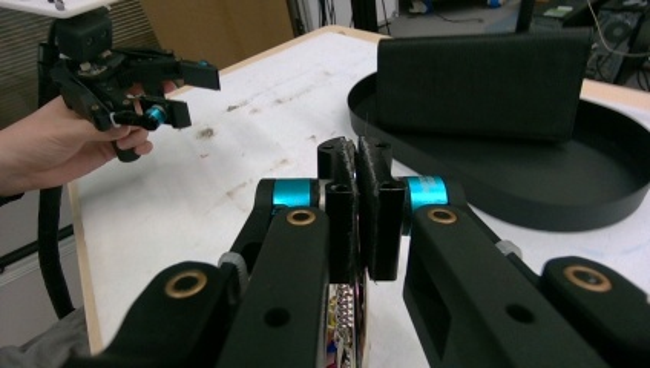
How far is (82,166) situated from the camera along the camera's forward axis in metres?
0.342

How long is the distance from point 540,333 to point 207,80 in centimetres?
34.5

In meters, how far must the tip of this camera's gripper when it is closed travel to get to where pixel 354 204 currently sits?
0.024

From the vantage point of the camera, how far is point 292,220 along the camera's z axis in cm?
7.5

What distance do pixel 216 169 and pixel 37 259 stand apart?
1.191 metres

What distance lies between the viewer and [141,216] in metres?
0.343

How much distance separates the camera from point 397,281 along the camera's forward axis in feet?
0.781

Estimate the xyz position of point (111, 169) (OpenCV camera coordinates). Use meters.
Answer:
(-0.273, -0.019, 0.424)

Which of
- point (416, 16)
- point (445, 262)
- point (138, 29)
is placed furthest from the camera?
point (416, 16)

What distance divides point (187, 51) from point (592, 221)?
187.1cm

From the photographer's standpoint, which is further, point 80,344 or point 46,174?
point 80,344

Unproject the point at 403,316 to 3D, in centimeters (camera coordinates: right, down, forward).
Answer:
(5.3, 8.7, 21.8)

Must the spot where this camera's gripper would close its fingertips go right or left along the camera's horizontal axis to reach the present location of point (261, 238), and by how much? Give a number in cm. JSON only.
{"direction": "left", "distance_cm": 2.4}

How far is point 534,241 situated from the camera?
0.793ft

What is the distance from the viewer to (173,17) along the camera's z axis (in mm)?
1609

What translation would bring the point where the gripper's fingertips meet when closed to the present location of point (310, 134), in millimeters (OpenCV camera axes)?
(-26, -69, 292)

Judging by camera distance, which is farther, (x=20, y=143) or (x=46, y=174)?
(x=46, y=174)

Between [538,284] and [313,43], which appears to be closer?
[538,284]

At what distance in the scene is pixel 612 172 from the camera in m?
0.275

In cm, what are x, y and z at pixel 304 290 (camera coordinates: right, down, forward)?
(-0.3, 1.8, 5.6)

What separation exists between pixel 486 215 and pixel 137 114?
0.297m

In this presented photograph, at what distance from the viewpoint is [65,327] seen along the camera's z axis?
0.372m

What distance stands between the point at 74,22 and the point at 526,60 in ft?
1.269

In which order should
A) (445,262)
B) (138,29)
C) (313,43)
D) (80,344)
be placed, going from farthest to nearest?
1. (138,29)
2. (313,43)
3. (80,344)
4. (445,262)

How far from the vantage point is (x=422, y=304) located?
7.7cm

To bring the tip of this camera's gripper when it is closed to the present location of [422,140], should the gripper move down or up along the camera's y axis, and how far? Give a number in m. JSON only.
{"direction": "up", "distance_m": 0.055}

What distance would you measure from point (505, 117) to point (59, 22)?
392 mm
